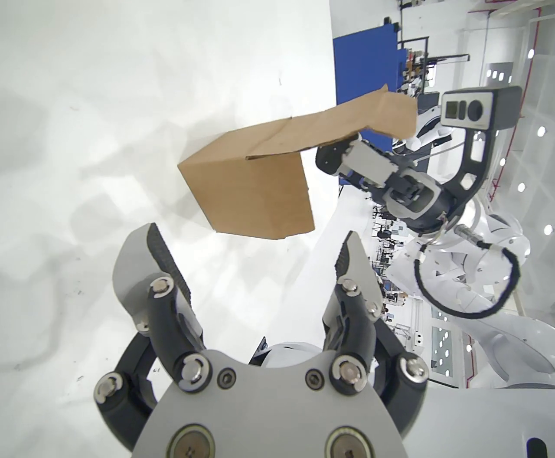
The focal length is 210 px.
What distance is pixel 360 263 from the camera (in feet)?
0.328

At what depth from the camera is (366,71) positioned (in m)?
0.768

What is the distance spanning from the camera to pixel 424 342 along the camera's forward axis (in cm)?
513.9

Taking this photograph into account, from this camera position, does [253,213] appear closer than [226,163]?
No

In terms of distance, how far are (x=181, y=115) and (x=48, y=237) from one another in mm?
137

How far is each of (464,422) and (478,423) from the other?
19 mm

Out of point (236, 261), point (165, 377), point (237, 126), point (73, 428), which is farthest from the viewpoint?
point (236, 261)

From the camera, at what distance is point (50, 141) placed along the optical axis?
110 millimetres

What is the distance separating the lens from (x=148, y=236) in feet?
0.295

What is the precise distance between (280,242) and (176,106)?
258mm

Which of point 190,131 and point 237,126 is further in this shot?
point 237,126

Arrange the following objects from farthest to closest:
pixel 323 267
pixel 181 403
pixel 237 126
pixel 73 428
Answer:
pixel 323 267 → pixel 237 126 → pixel 73 428 → pixel 181 403

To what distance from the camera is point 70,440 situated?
0.129 meters

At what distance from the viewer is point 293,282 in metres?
0.452

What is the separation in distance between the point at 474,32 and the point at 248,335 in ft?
24.402

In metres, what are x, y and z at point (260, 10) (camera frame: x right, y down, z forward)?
(-0.012, -0.287, 0.246)

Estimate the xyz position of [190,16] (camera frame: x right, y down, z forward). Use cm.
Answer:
(-7.2, -19.4, 17.0)

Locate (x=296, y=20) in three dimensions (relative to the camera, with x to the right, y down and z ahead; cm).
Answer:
(4.3, -35.2, 32.0)

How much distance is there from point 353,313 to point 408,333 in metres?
7.171

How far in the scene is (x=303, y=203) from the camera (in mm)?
163

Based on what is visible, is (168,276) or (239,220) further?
(239,220)

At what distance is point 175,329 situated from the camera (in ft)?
0.217

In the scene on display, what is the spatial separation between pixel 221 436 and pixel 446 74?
703.0 centimetres
